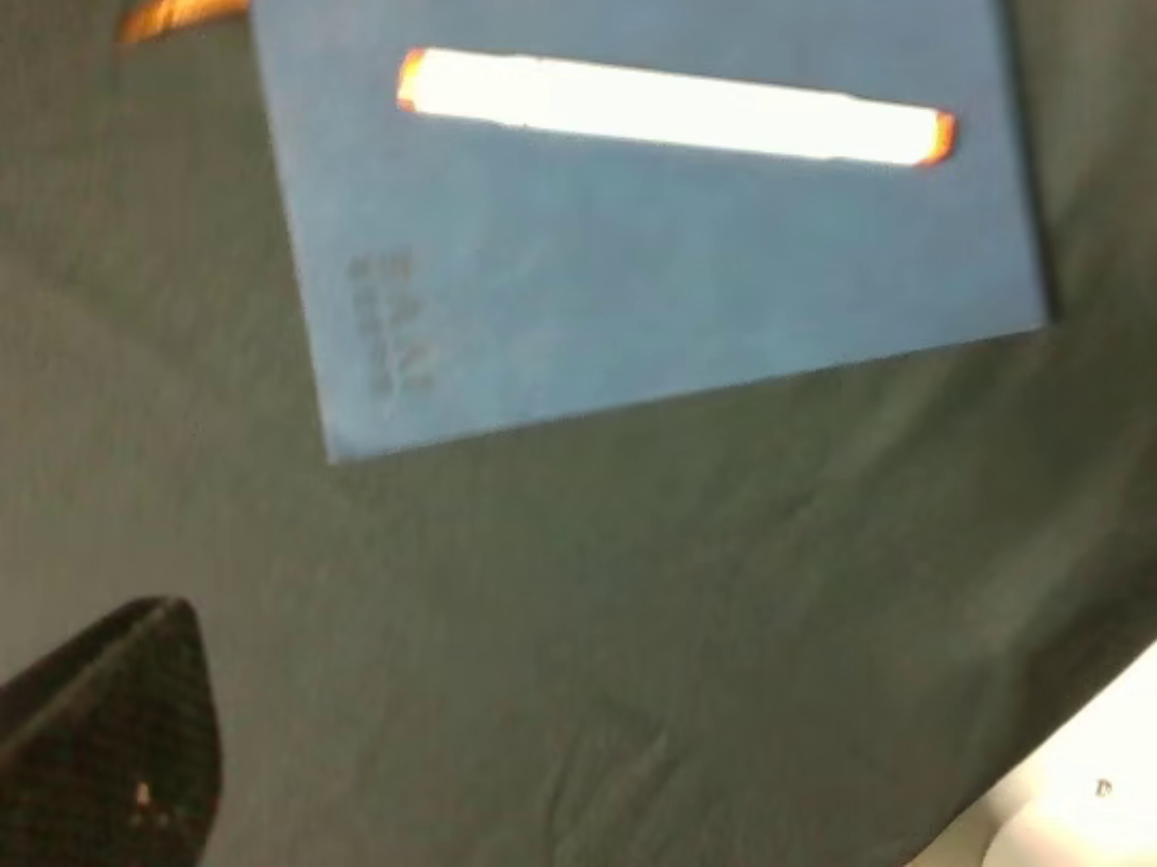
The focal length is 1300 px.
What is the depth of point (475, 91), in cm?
36.4
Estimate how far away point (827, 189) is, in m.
0.375
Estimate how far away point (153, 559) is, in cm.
39.6
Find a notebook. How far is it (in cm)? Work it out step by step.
Position in the image: (503, 271)
Edges: (281, 190), (1010, 62)
Span in the image = sqrt((1010 - 281)^2 + (190 - 62)^2) = 740 px
Physical span ≈ 21.4 cm
Depth = focal length * physical span / span in the image = 1300 * 21.4 / 740 = 37.6 cm
